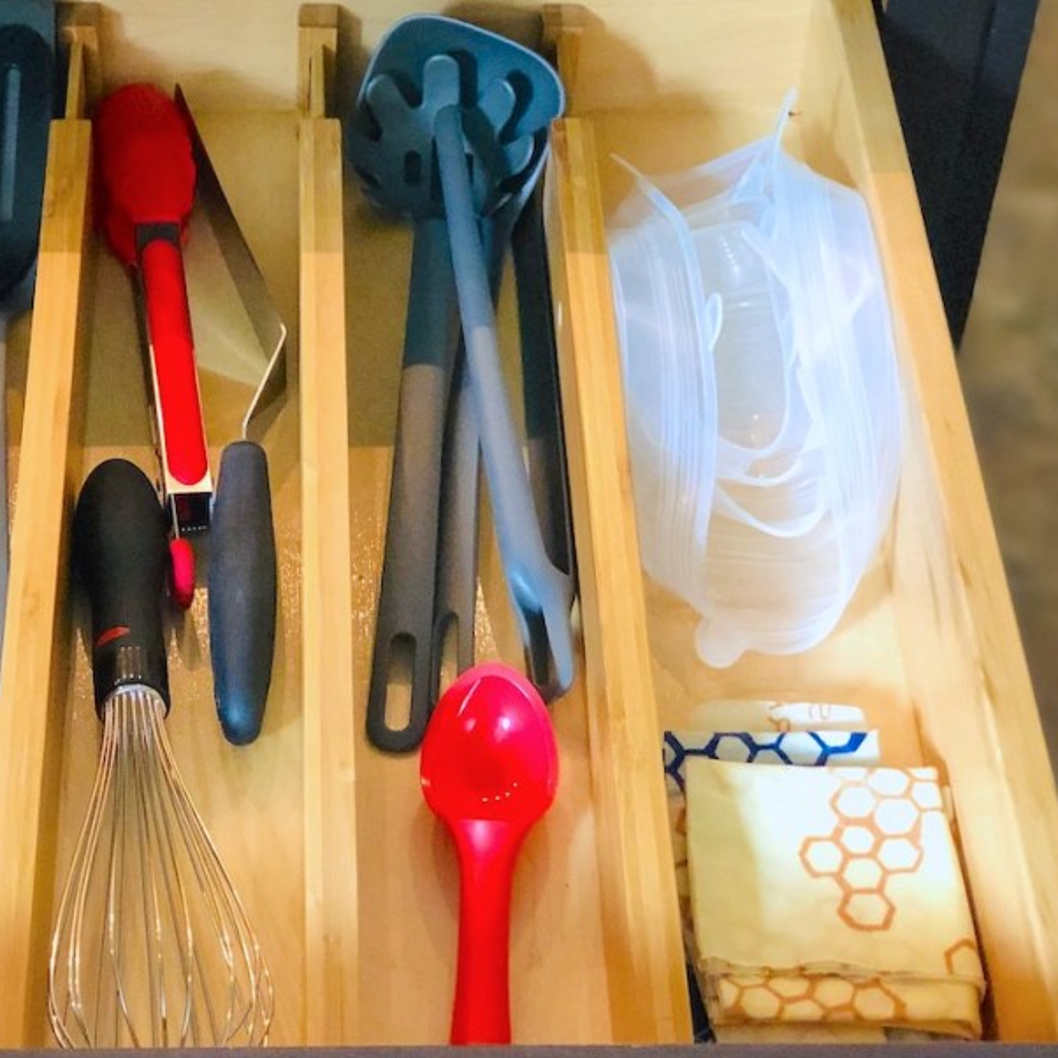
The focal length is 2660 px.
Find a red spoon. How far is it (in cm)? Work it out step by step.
Pixel: (489, 825)
Edge pixels: (480, 1041), (492, 663)
Size in the image = √((492 − 480)² + (1041 − 663)²) = 378 px
Actual size ≈ 12.8 cm
Distance from the camera = focal length × actual size / size in the image = 2660 × 12.8 / 378 = 90.1 cm
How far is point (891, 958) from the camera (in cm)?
87.2
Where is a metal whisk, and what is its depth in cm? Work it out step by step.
Pixel: (146, 826)
Edge pixels: (115, 461), (162, 1043)
Size in the image = √((162 − 115)² + (1043 − 461)²) = 584 px
Actual size ≈ 20.0 cm
Distance from the camera = focal length × actual size / size in the image = 2660 × 20.0 / 584 = 91.1 cm
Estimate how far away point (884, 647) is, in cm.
96.9
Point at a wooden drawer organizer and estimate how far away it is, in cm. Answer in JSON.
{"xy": [324, 463], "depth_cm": 92.9}
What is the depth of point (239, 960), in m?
0.90
